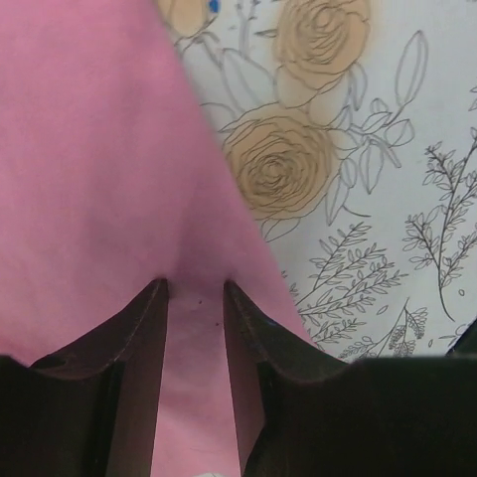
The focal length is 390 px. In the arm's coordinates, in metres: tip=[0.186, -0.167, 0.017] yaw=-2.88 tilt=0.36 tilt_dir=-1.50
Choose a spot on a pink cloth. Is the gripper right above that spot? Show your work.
Pink cloth: pixel (59, 178)
Spot straight below the gripper: (194, 287)
Offset right in the picture ≈ -0.043 m
Offset up in the picture ≈ 0.046 m
Picture right, in the arm's axes = (cos(yaw), sin(yaw)) = (cos(-2.88), sin(-2.88)) = (-0.966, -0.259)
Picture up, in the arm's axes = (-sin(yaw), cos(yaw)) = (0.259, -0.966)
Move = offset right × picture right + offset up × picture up = -0.043 × (-0.966, -0.259) + 0.046 × (0.259, -0.966) = (0.053, -0.033) m
Target = tip + move = (0.186, -0.167) + (0.053, -0.033) = (0.239, -0.200) m
Distance to move = √(0.053² + (-0.033)²) = 0.062 m
Lined up (within 0.02 m)? 0.062 ≥ 0.02, so no
